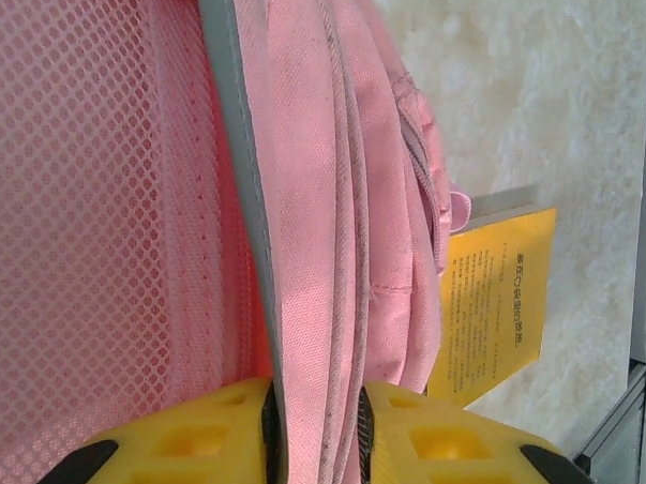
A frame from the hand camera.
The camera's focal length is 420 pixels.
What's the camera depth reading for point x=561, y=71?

It's roughly 36.0 centimeters from the lens.

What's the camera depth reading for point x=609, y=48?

It's roughly 40.7 centimeters from the lens.

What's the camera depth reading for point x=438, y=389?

It's roughly 29.3 centimeters from the lens.

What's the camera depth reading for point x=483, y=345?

It's roughly 31.9 centimeters from the lens.

